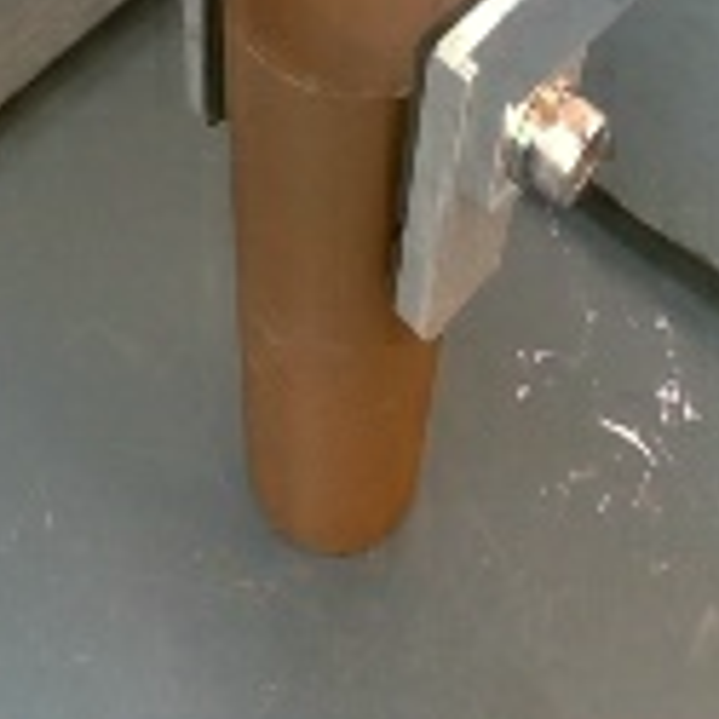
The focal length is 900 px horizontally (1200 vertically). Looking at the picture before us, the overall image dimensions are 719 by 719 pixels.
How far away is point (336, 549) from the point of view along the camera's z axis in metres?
0.199

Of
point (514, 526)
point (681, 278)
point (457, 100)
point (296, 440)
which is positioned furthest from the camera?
point (681, 278)

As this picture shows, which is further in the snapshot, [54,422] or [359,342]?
[54,422]

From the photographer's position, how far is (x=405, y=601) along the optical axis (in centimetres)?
19.7

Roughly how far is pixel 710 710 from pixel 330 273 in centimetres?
10.7

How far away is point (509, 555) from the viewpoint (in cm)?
20.4

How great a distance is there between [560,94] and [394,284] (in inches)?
1.73

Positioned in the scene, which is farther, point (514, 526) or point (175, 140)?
point (175, 140)

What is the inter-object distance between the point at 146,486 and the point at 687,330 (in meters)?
0.138

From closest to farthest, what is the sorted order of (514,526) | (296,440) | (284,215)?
(284,215)
(296,440)
(514,526)

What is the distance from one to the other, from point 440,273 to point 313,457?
60 mm

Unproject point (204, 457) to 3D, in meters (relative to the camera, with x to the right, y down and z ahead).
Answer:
(-0.037, 0.017, 0.211)

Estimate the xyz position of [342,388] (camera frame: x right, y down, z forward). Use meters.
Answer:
(-0.004, 0.004, 0.172)

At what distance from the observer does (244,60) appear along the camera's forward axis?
0.135 m

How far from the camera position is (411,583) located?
0.199 m

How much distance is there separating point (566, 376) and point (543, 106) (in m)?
0.114

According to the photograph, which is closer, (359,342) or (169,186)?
(359,342)

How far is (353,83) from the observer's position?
13.0 centimetres

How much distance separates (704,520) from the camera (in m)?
0.211

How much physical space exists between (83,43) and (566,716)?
0.205m

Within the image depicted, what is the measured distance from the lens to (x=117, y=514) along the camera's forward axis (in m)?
0.203

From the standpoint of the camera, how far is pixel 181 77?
0.273m

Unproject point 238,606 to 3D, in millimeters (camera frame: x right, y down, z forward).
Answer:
(-26, 40, 194)
